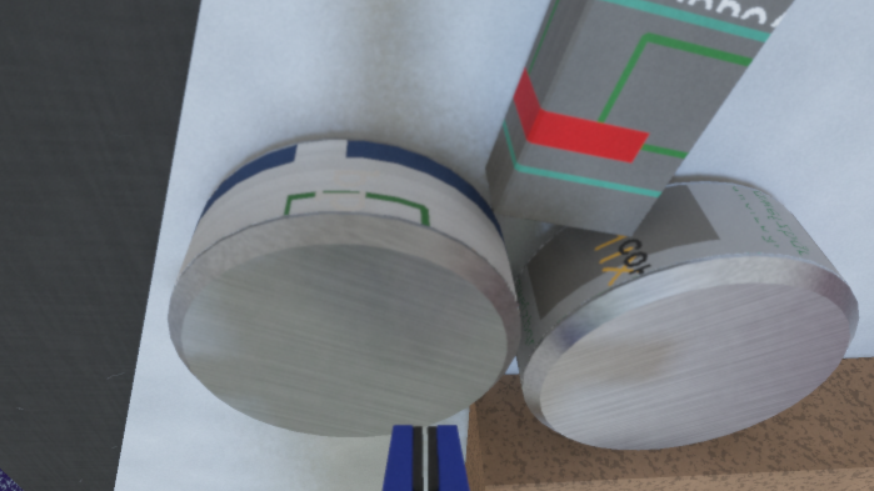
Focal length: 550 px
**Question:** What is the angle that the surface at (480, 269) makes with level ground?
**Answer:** 46°

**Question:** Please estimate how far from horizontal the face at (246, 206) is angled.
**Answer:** 90°

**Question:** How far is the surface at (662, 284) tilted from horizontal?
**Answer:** 45°

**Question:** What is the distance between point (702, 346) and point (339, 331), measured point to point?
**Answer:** 8.8 centimeters

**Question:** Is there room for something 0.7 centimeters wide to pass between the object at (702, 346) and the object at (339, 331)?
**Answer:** no

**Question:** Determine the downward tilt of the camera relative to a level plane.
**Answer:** 47°

